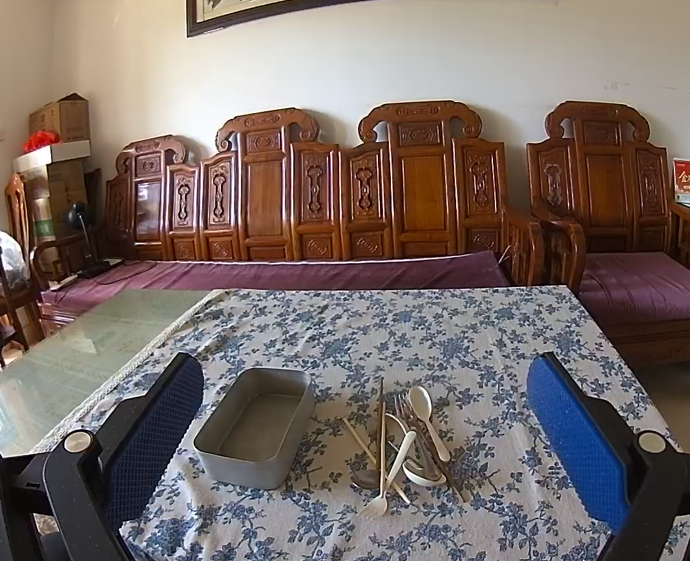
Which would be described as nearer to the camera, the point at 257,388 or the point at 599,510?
the point at 599,510

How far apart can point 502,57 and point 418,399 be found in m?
1.515

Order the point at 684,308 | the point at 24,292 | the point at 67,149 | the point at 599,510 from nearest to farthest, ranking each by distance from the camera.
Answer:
the point at 599,510
the point at 684,308
the point at 24,292
the point at 67,149

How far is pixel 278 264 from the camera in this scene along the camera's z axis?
1.722m

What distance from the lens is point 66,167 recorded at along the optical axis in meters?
1.793

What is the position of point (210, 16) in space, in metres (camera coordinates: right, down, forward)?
(-0.707, -1.311, 1.606)

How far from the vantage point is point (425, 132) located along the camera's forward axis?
5.158 ft

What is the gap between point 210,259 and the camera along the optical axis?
1.889 meters

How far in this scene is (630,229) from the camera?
139.1 cm

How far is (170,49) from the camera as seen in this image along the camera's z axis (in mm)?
1717

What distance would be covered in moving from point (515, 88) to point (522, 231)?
2.474 feet

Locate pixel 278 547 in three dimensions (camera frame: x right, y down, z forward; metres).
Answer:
(-0.079, 0.304, 0.373)

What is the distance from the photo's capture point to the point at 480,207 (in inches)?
61.47

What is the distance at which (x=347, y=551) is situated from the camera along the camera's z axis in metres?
0.364

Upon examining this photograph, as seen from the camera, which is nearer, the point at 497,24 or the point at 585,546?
the point at 585,546

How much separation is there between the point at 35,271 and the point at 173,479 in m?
1.727

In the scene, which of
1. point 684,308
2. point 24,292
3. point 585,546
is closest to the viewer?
point 585,546

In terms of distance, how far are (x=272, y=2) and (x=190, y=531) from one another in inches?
77.94

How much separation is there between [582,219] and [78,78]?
294.6 centimetres

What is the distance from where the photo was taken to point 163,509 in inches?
16.45

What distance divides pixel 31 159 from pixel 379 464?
232.8cm

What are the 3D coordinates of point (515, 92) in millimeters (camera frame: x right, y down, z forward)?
(731, -800, 1463)
